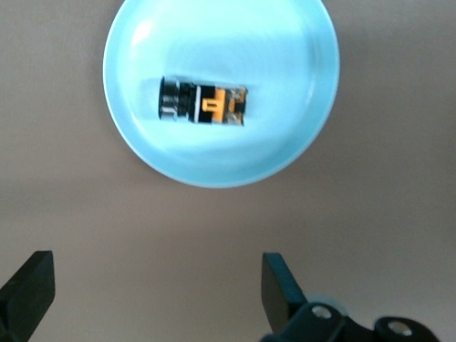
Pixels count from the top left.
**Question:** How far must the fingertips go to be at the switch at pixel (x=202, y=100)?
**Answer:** 13.6 centimetres

